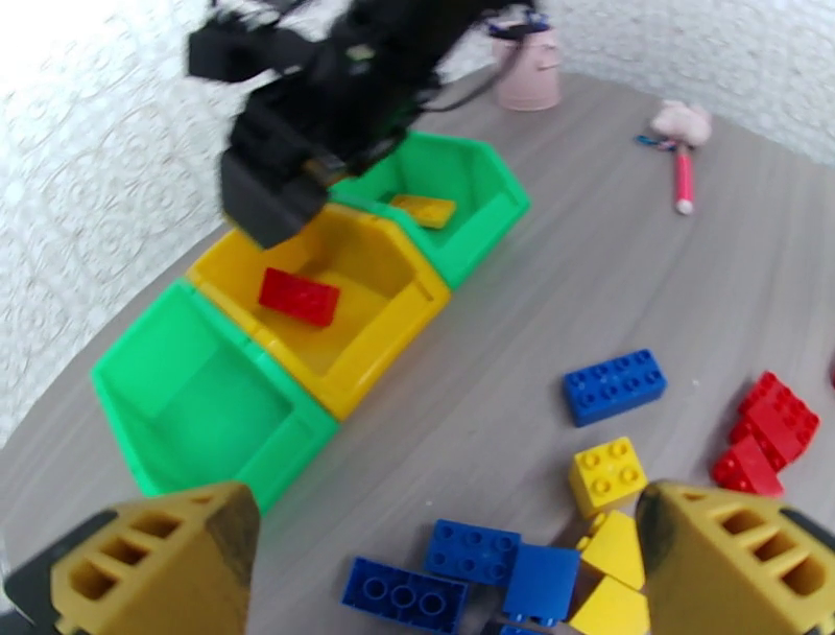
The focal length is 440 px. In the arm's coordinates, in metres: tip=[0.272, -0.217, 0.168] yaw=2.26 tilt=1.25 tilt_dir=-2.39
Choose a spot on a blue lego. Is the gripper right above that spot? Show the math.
Blue lego: at (464, 551)
Where the gripper would land: (483, 583)
Error right in the picture: about -0.010 m
Error up in the picture: about 0.020 m
Picture right, in the arm's axes = (cos(yaw), sin(yaw)) = (cos(2.26), sin(2.26)) = (-0.636, 0.772)
Picture up, in the arm's axes = (-sin(yaw), cos(yaw)) = (-0.772, -0.636)
Move = error right * picture right + error up * picture up = -0.010 * (-0.636, 0.772) + 0.020 * (-0.772, -0.636) = (-0.009, -0.020) m
Target = tip + move = (0.272, -0.217) + (-0.009, -0.020) = (0.263, -0.237) m
Length of the move = sqrt((-0.009)^2 + (-0.020)^2) = 0.022 m
Lined up (within 0.02 m)? 0.022 >= 0.02, so no
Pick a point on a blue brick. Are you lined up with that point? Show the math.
Blue brick: at (419, 601)
Where the gripper would land: (483, 583)
Error right in the picture: about -0.035 m
Error up in the picture: about -0.008 m
Picture right, in the arm's axes = (cos(yaw), sin(yaw)) = (cos(2.26), sin(2.26)) = (-0.636, 0.772)
Picture up, in the arm's axes = (-sin(yaw), cos(yaw)) = (-0.772, -0.636)
Move = error right * picture right + error up * picture up = -0.035 * (-0.636, 0.772) + (-0.008) * (-0.772, -0.636) = (0.028, -0.022) m
Target = tip + move = (0.272, -0.217) + (0.028, -0.022) = (0.300, -0.239) m
Length of the move = sqrt(0.028^2 + (-0.022)^2) = 0.036 m
Lined up (within 0.02 m)? 0.036 >= 0.02, so no
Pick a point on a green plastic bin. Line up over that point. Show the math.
Green plastic bin: at (201, 406)
Where the gripper would land: (483, 583)
Error right in the picture: about -0.225 m
Error up in the picture: about 0.131 m
Picture right, in the arm's axes = (cos(yaw), sin(yaw)) = (cos(2.26), sin(2.26)) = (-0.636, 0.772)
Picture up, in the arm's axes = (-sin(yaw), cos(yaw)) = (-0.772, -0.636)
Move = error right * picture right + error up * picture up = -0.225 * (-0.636, 0.772) + 0.131 * (-0.772, -0.636) = (0.042, -0.257) m
Target = tip + move = (0.272, -0.217) + (0.042, -0.257) = (0.314, -0.474) m
Length of the move = sqrt(0.042^2 + (-0.257)^2) = 0.260 m
Lined up already (within 0.02 m)? 0.260 >= 0.02, so no
